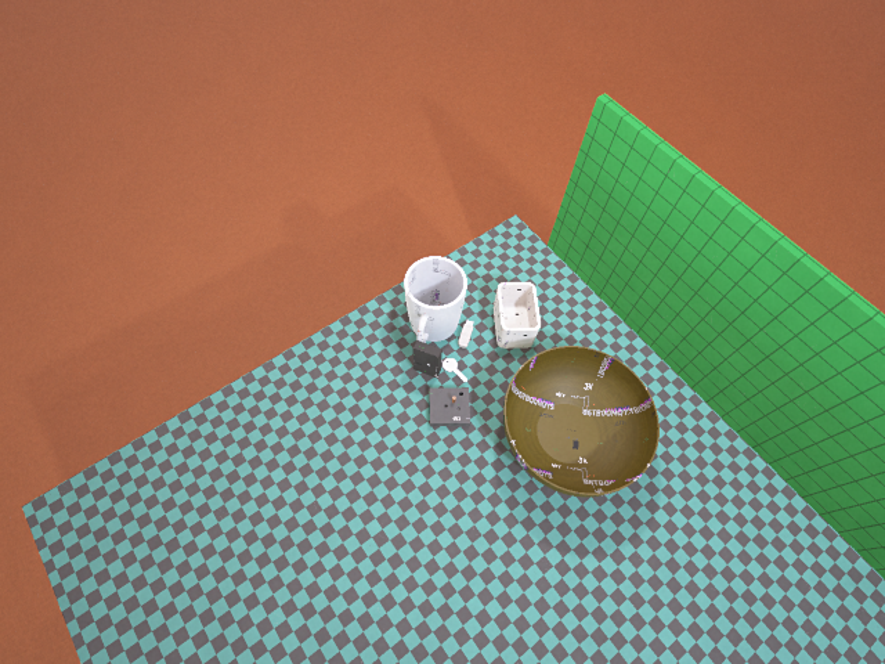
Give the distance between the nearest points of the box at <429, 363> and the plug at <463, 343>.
55 mm
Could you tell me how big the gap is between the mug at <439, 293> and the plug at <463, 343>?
11 mm
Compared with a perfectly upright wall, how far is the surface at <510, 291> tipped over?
2 degrees
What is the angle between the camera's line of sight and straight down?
28 degrees
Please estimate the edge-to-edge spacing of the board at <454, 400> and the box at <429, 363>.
23 mm
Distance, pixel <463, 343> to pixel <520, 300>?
139 mm
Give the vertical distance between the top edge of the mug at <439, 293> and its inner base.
121 mm
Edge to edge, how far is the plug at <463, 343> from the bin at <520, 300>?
40 mm
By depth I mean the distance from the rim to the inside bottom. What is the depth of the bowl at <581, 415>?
86 mm
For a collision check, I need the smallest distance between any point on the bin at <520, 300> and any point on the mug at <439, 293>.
61 mm
